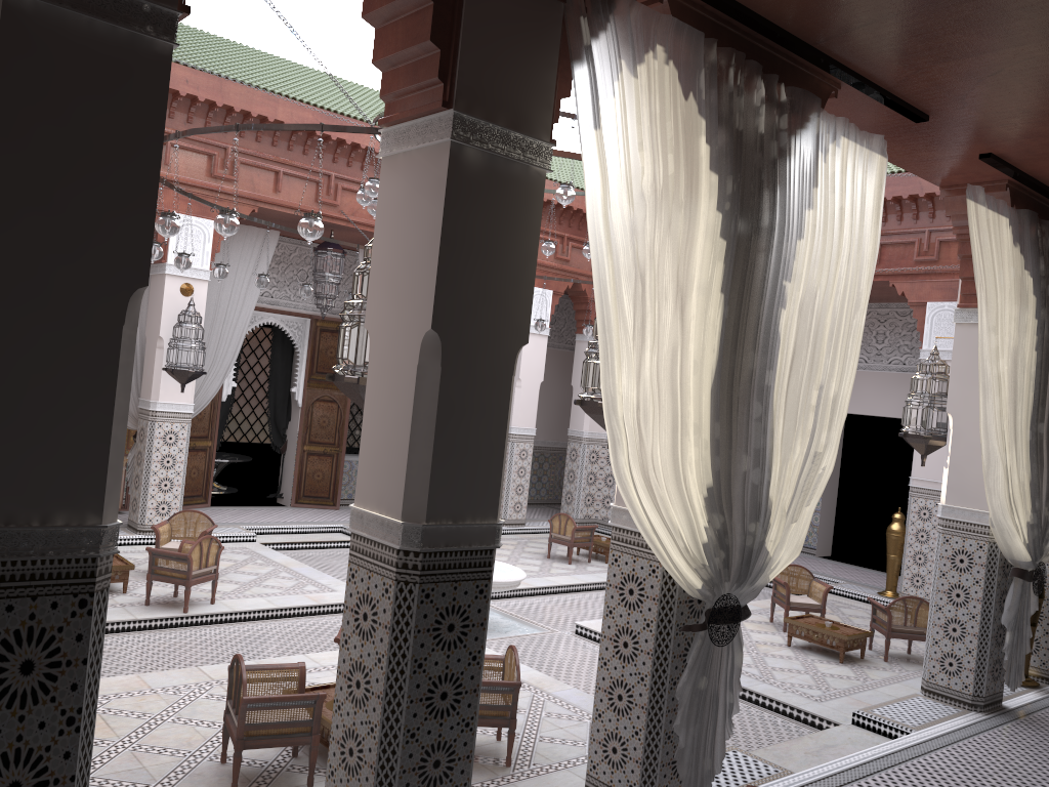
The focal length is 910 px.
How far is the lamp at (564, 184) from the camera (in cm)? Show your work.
Endpoints: (556, 139), (556, 202)
Actual size ≈ 24.7 cm
Size in the image = 202 − 139 = 63 px
Depth = focal length × actual size ÷ size in the image = 910 × 24.7 ÷ 63 = 356.8 cm
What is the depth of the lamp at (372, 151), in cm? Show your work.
Endpoints: (371, 136), (371, 201)
Actual size ≈ 27.6 cm
Size in the image = 201 − 136 = 65 px
Depth = focal length × actual size ÷ size in the image = 910 × 27.6 ÷ 65 = 386.4 cm
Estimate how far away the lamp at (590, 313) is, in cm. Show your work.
Endpoints: (591, 292), (589, 341)
Actual size ≈ 31.4 cm
Size in the image = √((591 − 589)² + (341 − 292)²) = 49 px
Depth = focal length × actual size ÷ size in the image = 910 × 31.4 ÷ 49 = 583.1 cm
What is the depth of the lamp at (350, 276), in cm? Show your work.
Endpoints: (358, 245), (344, 299)
Actual size ≈ 32.2 cm
Size in the image = √((358 − 344)² + (299 − 245)²) = 56 px
Depth = focal length × actual size ÷ size in the image = 910 × 32.2 ÷ 56 = 523.3 cm
